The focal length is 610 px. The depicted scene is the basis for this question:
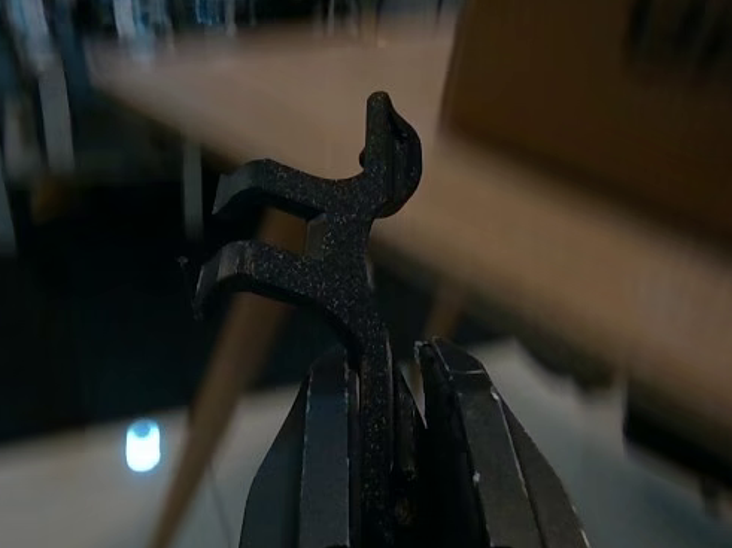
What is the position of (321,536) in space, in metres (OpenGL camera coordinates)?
(-0.005, -0.028, -0.064)

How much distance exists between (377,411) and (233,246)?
3.6 cm

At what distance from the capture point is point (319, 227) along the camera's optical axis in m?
0.111

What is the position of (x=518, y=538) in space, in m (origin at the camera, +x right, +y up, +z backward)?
(0.017, -0.029, -0.067)

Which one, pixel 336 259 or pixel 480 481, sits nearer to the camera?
pixel 480 481

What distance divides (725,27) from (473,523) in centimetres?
37.2

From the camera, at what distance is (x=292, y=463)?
0.074 m

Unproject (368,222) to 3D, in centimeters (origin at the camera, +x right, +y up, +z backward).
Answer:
(0.0, 1.0, -11.6)

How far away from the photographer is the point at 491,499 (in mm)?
70

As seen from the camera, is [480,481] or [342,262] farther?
[342,262]

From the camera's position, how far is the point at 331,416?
0.080 m

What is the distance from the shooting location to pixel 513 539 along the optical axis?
67 mm

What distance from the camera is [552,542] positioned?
0.067 metres

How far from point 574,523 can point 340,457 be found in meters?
0.028

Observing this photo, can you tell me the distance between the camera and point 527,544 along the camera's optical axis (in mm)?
67

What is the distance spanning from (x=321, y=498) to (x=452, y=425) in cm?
2.4

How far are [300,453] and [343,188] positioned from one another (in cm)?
5.9

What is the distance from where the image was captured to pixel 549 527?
69mm

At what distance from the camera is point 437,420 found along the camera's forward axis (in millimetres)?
91

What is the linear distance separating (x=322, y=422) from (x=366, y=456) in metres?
0.010
